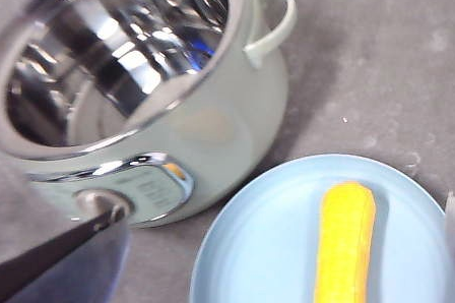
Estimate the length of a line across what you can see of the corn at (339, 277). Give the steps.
Real size ≈ 3.5 cm
Edges: (316, 275), (366, 280)
Apparent size = √((366 - 316)² + (280 - 275)²) = 50 px
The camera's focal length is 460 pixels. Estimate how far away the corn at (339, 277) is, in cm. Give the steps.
Depth = focal length · real size / apparent size = 460 · 3.5 / 50 = 32.2 cm
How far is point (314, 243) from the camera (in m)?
0.361
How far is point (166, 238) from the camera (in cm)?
40.6
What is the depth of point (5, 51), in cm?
40.0
